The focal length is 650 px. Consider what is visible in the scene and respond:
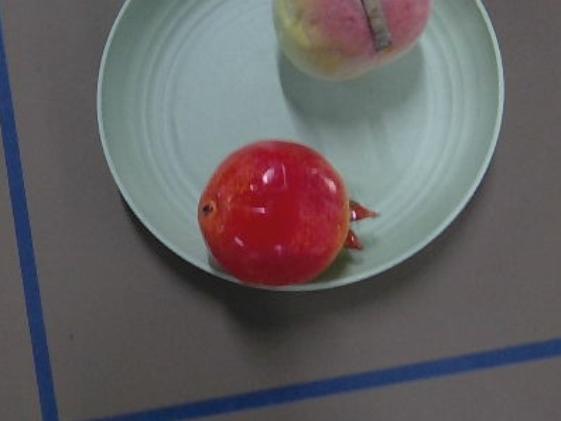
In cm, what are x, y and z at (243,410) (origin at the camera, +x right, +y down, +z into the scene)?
(-2.2, 11.8, 37.8)

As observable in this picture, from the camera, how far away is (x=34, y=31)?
42.0cm

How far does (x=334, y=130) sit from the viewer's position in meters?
0.40

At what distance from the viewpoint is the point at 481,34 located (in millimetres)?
375

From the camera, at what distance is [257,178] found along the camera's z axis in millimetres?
316

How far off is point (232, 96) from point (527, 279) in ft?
0.67

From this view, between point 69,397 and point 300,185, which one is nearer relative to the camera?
point 300,185

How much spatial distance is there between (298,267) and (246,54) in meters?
0.15

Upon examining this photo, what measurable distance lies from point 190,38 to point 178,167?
0.08m

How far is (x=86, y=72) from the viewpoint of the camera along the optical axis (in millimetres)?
414

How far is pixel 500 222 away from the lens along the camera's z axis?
386mm

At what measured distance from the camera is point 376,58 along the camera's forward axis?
0.36 metres

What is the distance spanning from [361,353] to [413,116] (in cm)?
14.2

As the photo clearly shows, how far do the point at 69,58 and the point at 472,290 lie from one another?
11.26 inches

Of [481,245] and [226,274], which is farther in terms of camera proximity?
[481,245]

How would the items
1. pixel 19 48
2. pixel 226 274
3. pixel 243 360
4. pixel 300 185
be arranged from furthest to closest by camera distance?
pixel 19 48, pixel 243 360, pixel 226 274, pixel 300 185

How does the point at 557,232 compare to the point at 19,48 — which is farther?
the point at 19,48

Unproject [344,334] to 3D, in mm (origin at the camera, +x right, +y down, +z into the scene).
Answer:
(37, 73, 382)

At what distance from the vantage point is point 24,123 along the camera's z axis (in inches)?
16.20

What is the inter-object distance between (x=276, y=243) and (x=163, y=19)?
17.0cm

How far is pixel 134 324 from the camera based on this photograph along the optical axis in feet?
1.28

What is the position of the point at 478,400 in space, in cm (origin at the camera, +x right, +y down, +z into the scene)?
(11.3, 10.9, 37.2)

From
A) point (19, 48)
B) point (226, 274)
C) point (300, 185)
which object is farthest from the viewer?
point (19, 48)
